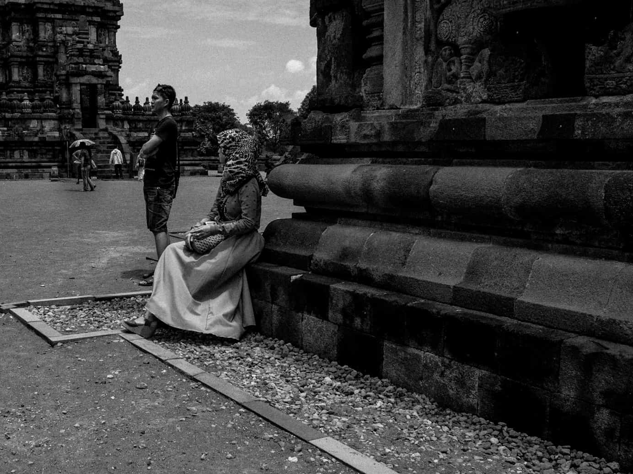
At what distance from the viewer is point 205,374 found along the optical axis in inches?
192

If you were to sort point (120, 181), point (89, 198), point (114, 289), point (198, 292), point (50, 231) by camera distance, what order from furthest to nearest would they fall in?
1. point (120, 181)
2. point (89, 198)
3. point (50, 231)
4. point (114, 289)
5. point (198, 292)

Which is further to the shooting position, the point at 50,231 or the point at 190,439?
the point at 50,231

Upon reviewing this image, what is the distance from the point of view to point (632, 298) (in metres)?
3.68

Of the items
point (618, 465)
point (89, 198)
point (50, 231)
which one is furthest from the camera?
point (89, 198)

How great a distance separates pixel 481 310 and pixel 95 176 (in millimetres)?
32229

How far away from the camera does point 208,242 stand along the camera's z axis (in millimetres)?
5729

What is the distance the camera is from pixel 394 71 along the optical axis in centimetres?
569

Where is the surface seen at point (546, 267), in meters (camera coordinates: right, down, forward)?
(1.26, 0.17, 4.14)

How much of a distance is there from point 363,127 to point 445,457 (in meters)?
2.71

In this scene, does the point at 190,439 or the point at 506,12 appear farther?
the point at 506,12

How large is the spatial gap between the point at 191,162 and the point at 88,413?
37.3 metres

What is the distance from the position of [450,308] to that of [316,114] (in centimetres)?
249

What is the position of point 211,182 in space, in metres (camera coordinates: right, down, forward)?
(-4.57, -2.39, 32.46)

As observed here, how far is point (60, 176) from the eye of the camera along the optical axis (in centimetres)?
3593

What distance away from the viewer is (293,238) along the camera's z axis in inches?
237

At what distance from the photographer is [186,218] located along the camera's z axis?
14.9m

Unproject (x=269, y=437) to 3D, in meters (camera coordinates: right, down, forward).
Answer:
(-0.25, 1.05, 3.95)

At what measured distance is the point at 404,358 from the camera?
4599mm

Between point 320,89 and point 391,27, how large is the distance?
3.26ft

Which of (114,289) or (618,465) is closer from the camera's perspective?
(618,465)

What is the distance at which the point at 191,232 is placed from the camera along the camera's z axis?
5.76 m

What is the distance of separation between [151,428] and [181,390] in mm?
612
